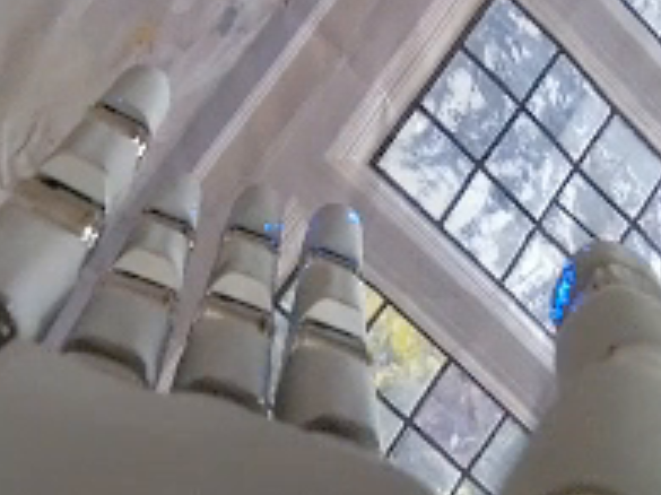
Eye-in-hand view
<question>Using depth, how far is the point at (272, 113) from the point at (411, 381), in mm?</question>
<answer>218 mm.</answer>
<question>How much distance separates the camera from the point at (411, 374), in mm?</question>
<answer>592 mm.</answer>
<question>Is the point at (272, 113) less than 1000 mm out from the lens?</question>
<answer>Yes.</answer>
